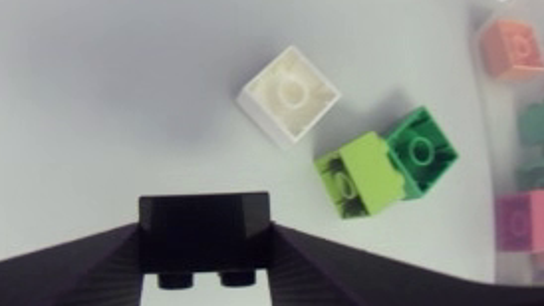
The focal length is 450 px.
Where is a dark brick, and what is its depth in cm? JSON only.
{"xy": [207, 237], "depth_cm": 10.0}
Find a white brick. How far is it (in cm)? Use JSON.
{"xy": [288, 94], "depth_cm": 19.1}
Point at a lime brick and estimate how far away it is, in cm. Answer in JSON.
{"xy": [366, 173], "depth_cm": 17.6}
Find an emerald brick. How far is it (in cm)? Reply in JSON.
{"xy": [425, 150], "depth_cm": 19.6}
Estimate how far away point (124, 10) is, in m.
0.215
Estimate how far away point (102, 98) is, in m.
0.202
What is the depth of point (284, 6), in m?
0.228
